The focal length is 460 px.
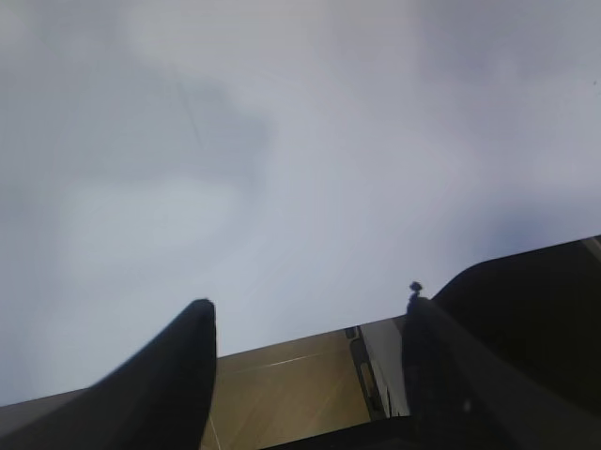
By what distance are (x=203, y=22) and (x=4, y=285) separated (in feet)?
0.744

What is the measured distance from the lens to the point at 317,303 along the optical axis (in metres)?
0.319

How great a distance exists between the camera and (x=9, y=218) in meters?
0.316

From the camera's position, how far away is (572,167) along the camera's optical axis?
0.977ft

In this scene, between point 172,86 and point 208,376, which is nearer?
point 208,376

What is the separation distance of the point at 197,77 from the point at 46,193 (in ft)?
0.424

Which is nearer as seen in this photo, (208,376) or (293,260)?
(208,376)

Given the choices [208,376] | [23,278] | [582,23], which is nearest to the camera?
[208,376]

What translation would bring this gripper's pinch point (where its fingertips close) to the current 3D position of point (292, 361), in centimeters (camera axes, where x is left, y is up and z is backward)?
(2.5, -38.1, -113.6)

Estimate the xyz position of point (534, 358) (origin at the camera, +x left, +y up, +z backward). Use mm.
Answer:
(-158, -101, -314)

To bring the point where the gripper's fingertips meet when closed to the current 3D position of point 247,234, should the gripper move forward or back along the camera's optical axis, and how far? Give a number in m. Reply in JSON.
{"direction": "forward", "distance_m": 0.193}

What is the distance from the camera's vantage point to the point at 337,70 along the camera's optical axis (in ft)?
0.959

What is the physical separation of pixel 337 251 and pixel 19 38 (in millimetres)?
245

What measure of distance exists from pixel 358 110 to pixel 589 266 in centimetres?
18.4

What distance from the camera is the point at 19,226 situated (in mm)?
317

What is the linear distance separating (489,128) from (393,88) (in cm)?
6.6

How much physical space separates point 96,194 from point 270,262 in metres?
0.126

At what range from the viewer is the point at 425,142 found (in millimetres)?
298

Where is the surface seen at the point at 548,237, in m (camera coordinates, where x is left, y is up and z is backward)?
(-0.163, -0.018, -0.306)

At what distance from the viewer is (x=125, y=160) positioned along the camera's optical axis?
307 mm

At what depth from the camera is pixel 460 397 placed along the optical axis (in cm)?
8.3

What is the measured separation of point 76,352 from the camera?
33.1 cm

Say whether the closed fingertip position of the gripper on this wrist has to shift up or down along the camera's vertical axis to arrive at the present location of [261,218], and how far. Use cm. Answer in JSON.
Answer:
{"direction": "up", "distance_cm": 2.5}

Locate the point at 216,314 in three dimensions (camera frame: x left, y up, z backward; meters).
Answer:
(0.059, -0.074, -0.323)

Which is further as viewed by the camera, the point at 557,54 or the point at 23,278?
the point at 23,278

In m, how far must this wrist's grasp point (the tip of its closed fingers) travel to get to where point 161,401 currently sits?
0.049

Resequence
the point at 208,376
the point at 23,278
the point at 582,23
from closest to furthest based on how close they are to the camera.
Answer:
1. the point at 208,376
2. the point at 582,23
3. the point at 23,278
